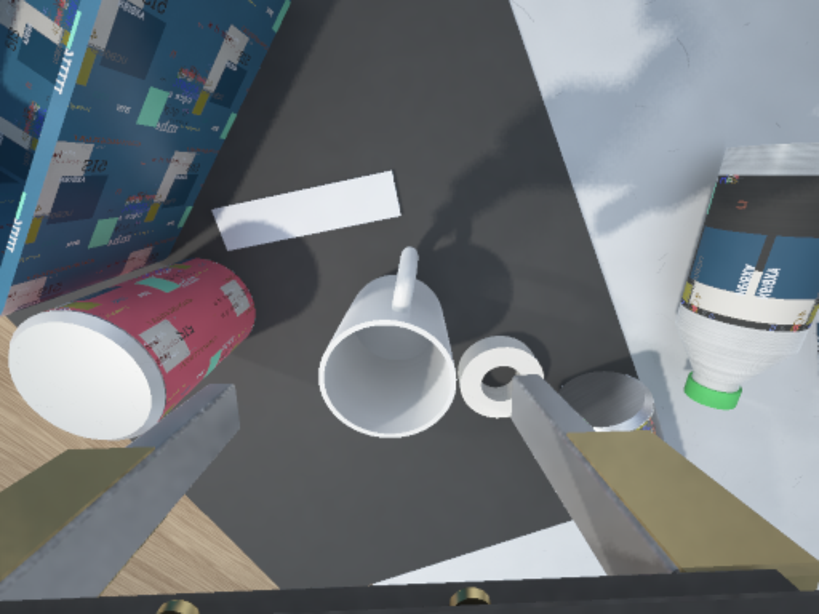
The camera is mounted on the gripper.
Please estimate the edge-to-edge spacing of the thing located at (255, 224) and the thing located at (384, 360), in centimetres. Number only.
2.9
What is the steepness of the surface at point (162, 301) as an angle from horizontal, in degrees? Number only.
90
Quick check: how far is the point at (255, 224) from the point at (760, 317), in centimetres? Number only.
32.0
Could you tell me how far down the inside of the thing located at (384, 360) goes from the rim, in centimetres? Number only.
8.2
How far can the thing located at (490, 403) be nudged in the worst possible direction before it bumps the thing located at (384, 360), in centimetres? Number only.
2.5
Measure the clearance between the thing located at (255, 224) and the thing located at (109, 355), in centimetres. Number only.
1.2
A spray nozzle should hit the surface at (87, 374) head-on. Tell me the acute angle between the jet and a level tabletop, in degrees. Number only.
90
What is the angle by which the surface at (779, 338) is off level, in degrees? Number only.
4
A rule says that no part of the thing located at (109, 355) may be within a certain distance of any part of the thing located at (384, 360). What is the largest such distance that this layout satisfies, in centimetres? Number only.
7.1
